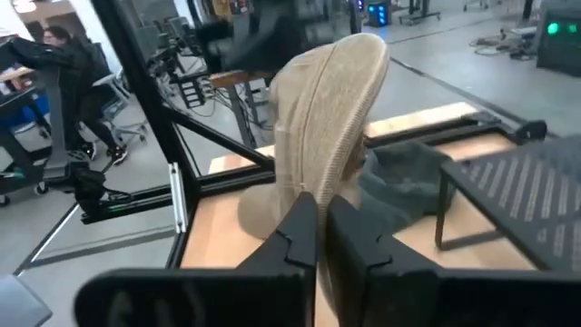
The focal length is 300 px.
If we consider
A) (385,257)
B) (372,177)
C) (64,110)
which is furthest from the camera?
(64,110)

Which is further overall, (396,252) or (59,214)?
(59,214)

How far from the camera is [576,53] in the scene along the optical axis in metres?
2.43

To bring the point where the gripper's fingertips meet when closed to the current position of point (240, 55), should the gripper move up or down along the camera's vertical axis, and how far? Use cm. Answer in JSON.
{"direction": "up", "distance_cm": 12.2}

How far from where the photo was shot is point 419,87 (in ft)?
9.58

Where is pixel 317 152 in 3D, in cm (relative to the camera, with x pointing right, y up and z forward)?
(1.1, 0.4, 11.5)

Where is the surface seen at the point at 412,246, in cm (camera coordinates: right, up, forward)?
(19.1, -13.2, 45.6)

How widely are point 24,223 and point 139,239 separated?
1.30 metres

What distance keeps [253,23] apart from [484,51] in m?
4.07

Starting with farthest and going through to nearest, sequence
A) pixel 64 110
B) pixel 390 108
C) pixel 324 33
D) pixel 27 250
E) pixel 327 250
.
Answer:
pixel 390 108
pixel 27 250
pixel 64 110
pixel 324 33
pixel 327 250

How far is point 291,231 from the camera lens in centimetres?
7.5

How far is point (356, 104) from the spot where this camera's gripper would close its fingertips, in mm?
42

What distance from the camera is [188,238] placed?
590mm

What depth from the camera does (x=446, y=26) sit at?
4476 mm

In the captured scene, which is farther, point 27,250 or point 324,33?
point 27,250

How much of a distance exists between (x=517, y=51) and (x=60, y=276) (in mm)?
4402

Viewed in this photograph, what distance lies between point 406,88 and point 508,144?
2576 millimetres

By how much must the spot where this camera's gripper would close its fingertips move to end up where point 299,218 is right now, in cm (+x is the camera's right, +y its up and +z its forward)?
(-0.8, 0.3, -2.6)

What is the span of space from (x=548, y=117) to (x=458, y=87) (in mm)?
844

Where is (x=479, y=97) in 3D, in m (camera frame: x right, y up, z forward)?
(1.625, 0.553, 2.487)

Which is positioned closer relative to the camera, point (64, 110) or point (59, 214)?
point (64, 110)

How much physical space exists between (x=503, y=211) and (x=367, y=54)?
0.863ft

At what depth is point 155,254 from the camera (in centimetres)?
173.4

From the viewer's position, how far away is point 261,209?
53.5 cm

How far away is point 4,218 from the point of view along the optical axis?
2528 millimetres

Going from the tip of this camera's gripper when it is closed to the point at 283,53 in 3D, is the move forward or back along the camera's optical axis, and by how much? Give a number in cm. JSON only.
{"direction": "forward", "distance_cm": 18.4}

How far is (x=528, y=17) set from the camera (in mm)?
3493
